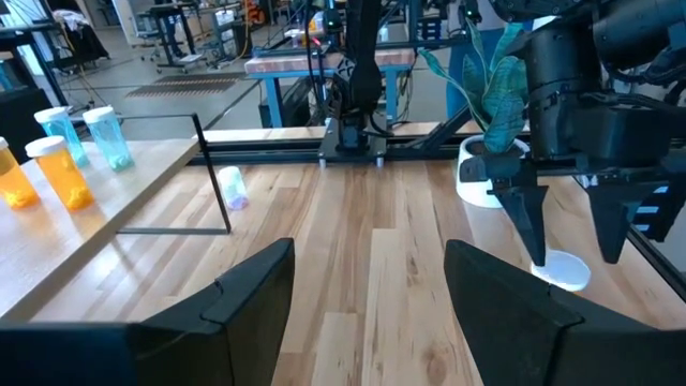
Question: One statement says the bottle at 99,117 is right of the image centre; another says it is left. Which should be accepted, the first or the second?
Answer: the second

Question: If this photo were flipped top-to-bottom, on which side would the orange vial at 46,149 appear, right or left?
Answer: left

